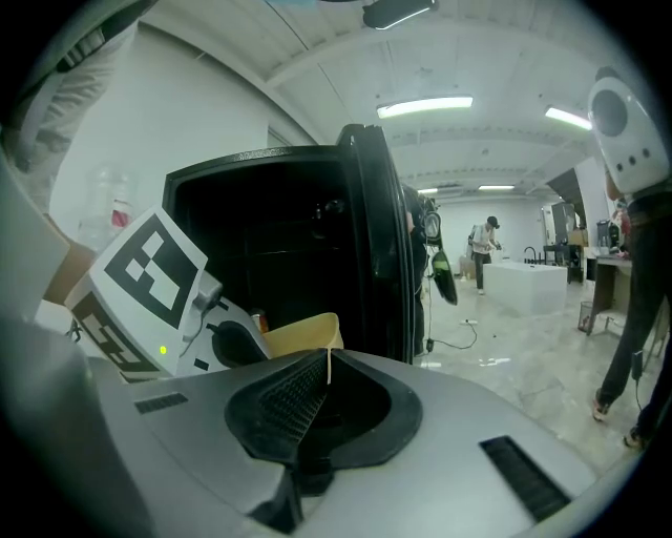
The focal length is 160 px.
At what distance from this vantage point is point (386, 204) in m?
0.20

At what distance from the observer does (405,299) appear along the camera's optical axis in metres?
0.21

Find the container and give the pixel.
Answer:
[299,335]

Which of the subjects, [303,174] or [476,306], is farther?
[476,306]

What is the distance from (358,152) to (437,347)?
168.2 centimetres

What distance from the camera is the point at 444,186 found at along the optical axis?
3.57 metres

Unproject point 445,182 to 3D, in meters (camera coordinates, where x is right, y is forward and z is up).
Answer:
(2.897, 3.276, 2.289)

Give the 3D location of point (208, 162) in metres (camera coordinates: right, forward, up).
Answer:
(-0.213, 0.200, 0.187)

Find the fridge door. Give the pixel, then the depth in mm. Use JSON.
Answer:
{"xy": [383, 243], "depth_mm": 218}

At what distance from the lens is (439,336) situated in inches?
55.43

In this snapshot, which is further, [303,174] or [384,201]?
[303,174]

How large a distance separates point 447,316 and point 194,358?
7.979 ft

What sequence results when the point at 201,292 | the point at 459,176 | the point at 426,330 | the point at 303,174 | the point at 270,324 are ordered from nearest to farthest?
the point at 201,292, the point at 303,174, the point at 270,324, the point at 426,330, the point at 459,176

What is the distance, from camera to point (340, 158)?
0.777 ft

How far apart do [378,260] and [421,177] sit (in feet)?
14.77

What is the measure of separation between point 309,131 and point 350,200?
2.37 meters

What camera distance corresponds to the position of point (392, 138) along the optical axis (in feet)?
7.00

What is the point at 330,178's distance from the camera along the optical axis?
0.913ft

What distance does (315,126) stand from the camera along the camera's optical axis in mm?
1848
